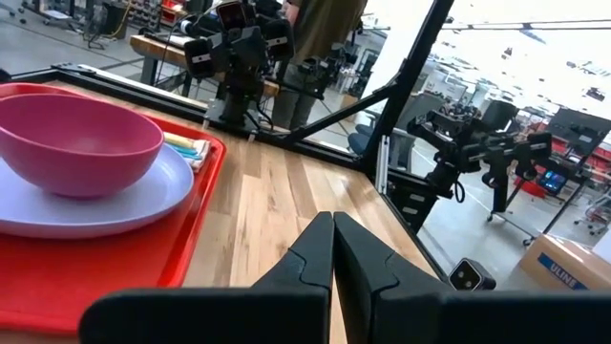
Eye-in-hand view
Question: How far does the camera sit from the bowl at pixel (x=81, y=144) in cm?
Answer: approximately 37.0 cm

Question: Side offset from my fingertips to the bowl at pixel (x=81, y=144) in cm?
Answer: 28.5 cm to the left

